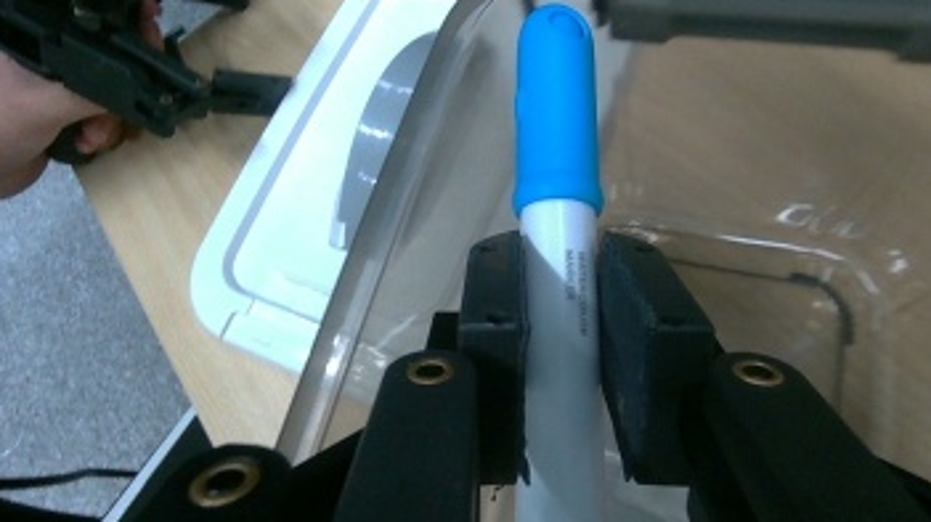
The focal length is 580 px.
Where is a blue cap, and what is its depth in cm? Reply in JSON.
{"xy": [555, 109], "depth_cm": 11.8}
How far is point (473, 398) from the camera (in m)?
0.068
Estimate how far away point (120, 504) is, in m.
0.318
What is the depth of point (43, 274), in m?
1.154
